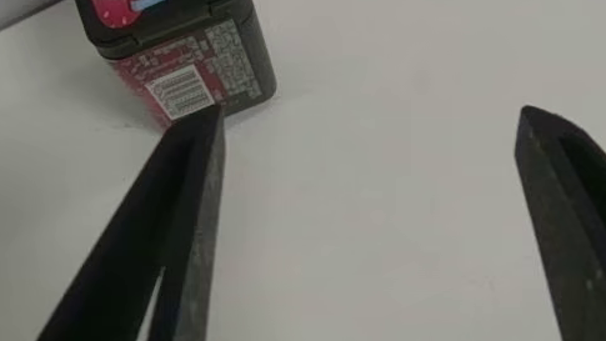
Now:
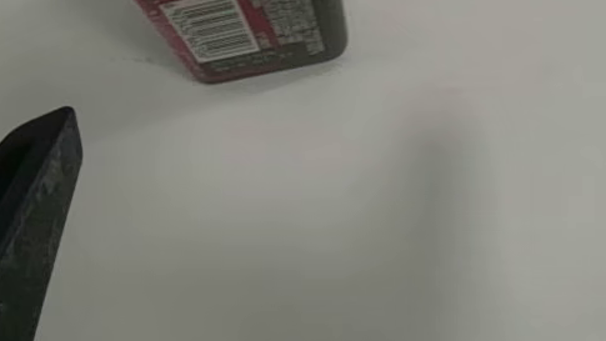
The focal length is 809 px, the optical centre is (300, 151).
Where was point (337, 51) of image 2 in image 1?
[270, 93]
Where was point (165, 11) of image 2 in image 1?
[148, 87]
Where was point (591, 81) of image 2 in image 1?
[460, 82]
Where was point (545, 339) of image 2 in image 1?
[462, 276]
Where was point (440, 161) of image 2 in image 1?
[362, 162]
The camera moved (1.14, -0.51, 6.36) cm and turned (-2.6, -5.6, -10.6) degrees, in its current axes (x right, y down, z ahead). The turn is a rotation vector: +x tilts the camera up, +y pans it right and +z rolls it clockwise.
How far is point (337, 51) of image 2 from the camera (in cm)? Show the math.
In image 1: (270, 93)
Lens distortion: small
Without the rotation = (270, 93) rotated by (2.6, 5.6, 10.6) degrees = (363, 59)
Shift in x = 363 - 337 = 26 px
Pixels from centre = 363 - 300 = 63 px
Depth = (focal length * move right - pixels from centre * move ahead) / shift = (809 * 1.14 - 63 * 6.36) / 26 = (922.26 - 400.68) / 26 = 521.58 / 26 = 20.1 cm
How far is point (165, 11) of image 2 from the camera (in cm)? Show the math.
In image 1: (148, 87)
Lens distortion: small
Without the rotation = (148, 87) rotated by (2.6, 5.6, 10.6) degrees = (245, 32)
Shift in x = 245 - 165 = 80 px
Pixels from centre = 245 - 300 = -55 px
Depth = (focal length * move right - pixels from centre * move ahead) / shift = (809 * 1.14 - (-55) * 6.36) / 80 = (922.26 - (-349.8)) / 80 = 1272.06 / 80 = 15.9 cm
